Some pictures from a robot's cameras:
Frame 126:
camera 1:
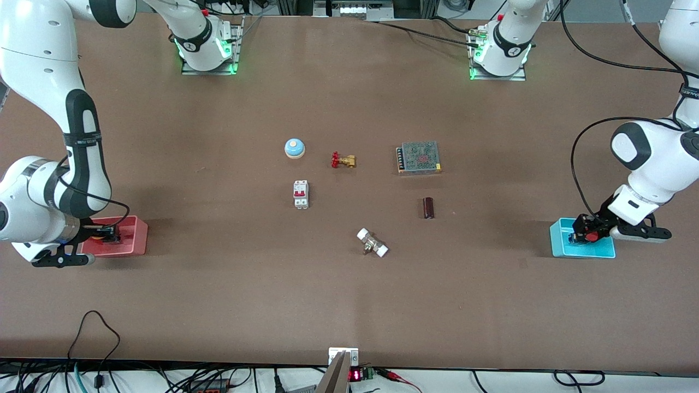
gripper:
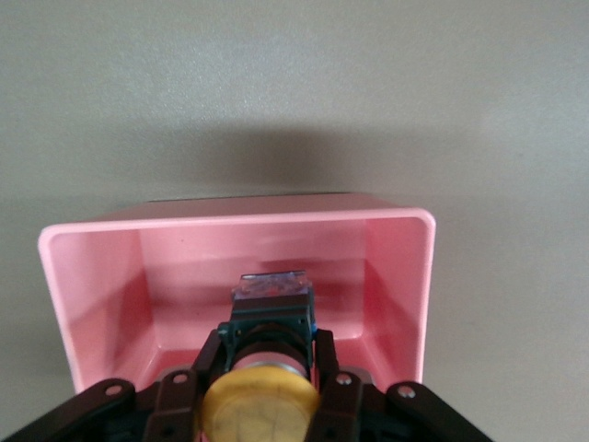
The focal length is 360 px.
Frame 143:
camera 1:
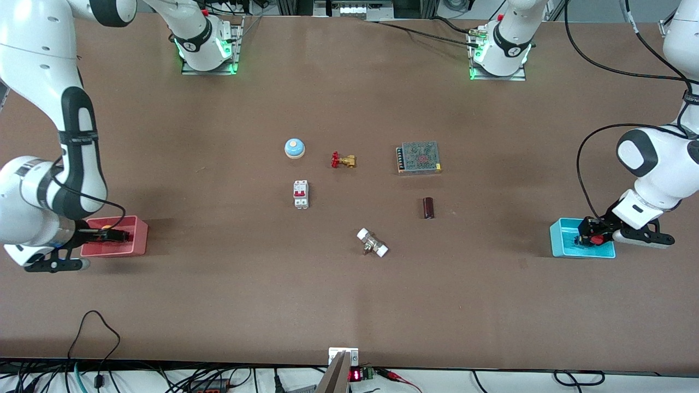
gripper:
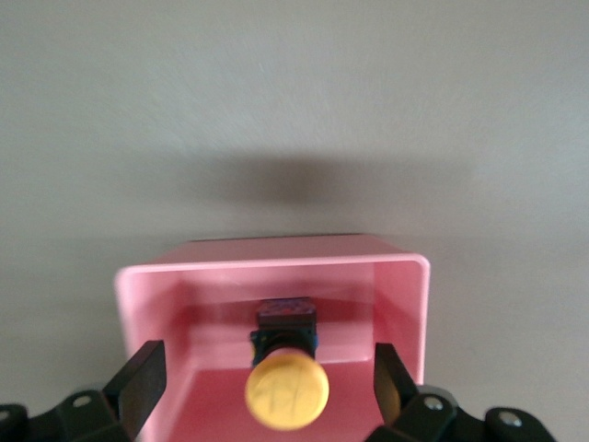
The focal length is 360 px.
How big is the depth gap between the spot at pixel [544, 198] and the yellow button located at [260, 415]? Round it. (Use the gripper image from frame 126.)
about 11cm
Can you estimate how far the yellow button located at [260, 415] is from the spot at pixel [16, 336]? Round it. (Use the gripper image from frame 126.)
about 19cm
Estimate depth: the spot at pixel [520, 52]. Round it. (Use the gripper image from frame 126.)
about 19cm
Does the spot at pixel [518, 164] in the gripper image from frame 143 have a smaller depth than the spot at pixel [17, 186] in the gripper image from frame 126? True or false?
false
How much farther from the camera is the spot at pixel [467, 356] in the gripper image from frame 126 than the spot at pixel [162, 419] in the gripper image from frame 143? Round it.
5cm
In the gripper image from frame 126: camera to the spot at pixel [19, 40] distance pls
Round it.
about 17cm
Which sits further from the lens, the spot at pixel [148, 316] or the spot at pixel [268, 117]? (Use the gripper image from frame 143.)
the spot at pixel [268, 117]
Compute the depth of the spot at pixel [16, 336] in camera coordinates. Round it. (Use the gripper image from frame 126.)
about 21cm
